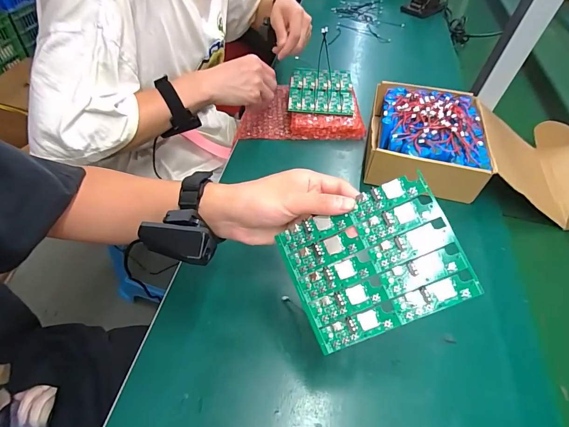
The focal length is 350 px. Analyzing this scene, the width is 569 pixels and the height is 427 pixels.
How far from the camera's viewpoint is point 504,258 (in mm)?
482

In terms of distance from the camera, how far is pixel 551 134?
0.632m

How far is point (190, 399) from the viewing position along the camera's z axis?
1.151 ft

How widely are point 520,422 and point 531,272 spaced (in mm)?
204

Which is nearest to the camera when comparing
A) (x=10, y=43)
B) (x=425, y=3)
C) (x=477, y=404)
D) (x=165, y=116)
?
(x=477, y=404)

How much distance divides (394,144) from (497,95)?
0.246 meters

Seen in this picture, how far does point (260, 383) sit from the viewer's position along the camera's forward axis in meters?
0.365

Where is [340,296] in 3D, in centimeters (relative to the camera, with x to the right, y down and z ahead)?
(5.2, 7.7, 31.8)

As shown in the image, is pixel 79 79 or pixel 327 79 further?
pixel 327 79

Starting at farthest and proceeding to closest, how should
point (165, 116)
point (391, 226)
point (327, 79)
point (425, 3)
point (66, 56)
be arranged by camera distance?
point (425, 3), point (327, 79), point (165, 116), point (66, 56), point (391, 226)

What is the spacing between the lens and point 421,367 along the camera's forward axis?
0.380m

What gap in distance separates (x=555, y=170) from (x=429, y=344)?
1.481ft

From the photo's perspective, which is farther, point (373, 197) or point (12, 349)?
point (12, 349)

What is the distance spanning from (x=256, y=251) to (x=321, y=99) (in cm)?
34.0

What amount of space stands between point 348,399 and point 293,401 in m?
0.057

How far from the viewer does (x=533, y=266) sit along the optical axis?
1.565 feet

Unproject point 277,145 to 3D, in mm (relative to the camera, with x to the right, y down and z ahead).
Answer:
(-14, -124, 631)

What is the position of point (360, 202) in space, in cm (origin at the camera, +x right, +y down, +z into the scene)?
(7.1, -1.1, 32.3)

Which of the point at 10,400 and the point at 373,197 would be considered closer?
the point at 373,197

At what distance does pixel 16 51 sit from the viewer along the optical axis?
1.508 metres

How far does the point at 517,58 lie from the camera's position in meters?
0.570

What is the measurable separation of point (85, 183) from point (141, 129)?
0.172 metres

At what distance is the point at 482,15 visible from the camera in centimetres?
157.6
